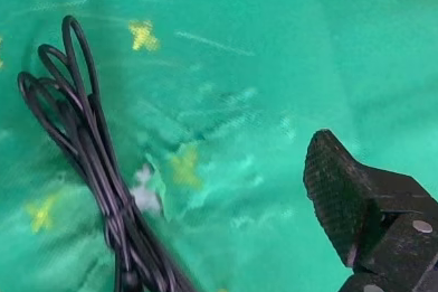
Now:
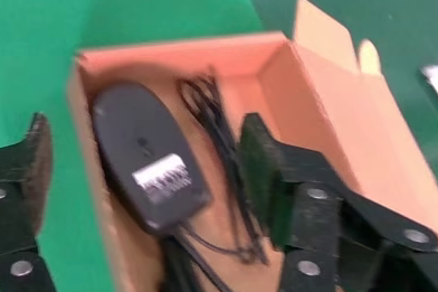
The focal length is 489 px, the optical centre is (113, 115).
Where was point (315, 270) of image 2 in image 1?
on the gripper
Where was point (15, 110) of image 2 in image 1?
out of view
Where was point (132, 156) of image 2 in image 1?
out of view
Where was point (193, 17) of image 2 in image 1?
out of view
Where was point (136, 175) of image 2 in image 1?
out of view
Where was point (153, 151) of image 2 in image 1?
out of view
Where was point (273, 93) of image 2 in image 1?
out of view
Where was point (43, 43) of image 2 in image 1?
out of view
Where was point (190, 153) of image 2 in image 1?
out of view
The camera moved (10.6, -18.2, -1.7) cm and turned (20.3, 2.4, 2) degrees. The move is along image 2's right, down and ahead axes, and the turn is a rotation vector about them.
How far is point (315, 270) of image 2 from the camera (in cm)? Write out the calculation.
Same point in image 1: it moves with the camera, so can't triangulate
Depth: about 8.9 cm
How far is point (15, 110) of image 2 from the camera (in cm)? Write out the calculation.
Same point in image 1: out of view, so can't triangulate
Depth: about 35.9 cm
